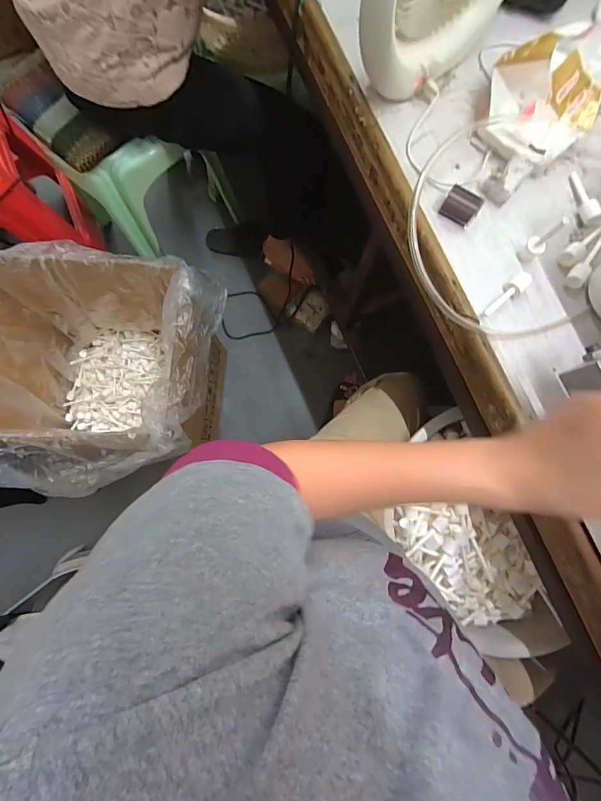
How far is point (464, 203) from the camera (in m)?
0.413
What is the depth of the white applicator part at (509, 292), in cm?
41.3
